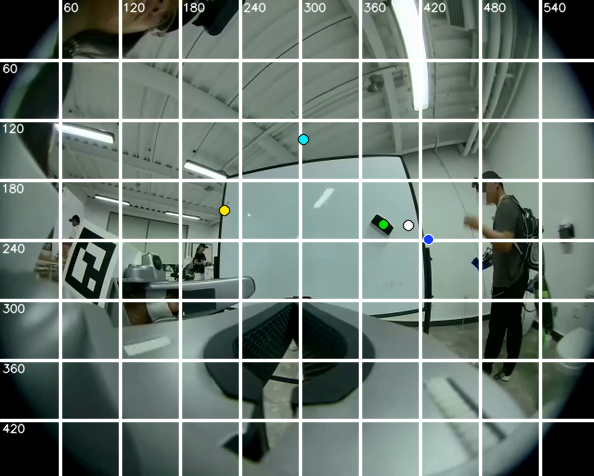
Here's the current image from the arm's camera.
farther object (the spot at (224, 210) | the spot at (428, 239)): the spot at (428, 239)
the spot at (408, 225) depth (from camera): 56.5 centimeters
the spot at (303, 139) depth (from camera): 176.7 centimeters
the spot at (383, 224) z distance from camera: 58.8 centimeters
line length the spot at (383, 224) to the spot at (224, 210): 87.0 centimeters
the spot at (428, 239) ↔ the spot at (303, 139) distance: 227.6 centimeters
